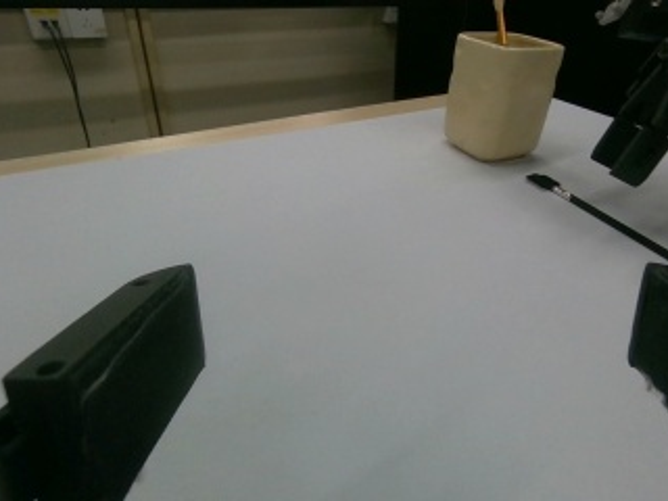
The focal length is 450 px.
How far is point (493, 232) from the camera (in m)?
0.349
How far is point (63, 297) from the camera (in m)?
0.258
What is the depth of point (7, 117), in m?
1.205
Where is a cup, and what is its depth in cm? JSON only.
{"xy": [504, 78], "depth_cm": 41.2}
